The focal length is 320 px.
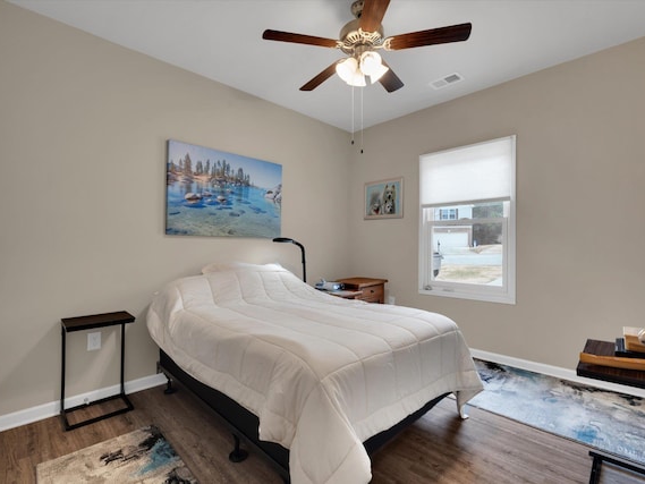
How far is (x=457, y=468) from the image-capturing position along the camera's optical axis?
1.75m

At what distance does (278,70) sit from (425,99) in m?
1.65

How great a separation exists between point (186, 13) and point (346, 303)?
2415 mm

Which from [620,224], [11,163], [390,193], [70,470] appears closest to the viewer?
[70,470]

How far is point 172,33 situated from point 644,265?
4.04 m

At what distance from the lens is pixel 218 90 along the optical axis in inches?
123

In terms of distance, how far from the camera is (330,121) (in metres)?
4.22

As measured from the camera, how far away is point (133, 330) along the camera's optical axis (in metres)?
2.60

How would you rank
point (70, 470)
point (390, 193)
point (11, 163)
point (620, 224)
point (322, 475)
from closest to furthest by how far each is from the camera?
point (322, 475)
point (70, 470)
point (11, 163)
point (620, 224)
point (390, 193)

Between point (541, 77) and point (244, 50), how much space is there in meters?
2.69

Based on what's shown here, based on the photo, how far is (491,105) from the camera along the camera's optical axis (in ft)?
10.9

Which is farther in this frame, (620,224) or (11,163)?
(620,224)

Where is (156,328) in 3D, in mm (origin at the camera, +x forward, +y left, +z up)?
(2393, 1262, -655)

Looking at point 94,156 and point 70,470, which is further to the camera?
point 94,156

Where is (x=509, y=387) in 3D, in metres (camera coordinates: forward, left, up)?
(2.74, -1.56, -1.21)

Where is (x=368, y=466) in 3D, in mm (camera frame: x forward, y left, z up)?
(1237, -176, -861)

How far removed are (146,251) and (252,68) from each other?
1.88 metres

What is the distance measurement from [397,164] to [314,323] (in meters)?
2.79

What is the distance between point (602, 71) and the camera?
2.75 metres

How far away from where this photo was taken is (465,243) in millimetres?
3559

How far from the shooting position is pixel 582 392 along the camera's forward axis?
265 centimetres

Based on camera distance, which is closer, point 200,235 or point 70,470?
point 70,470

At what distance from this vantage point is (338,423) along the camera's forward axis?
4.11 feet
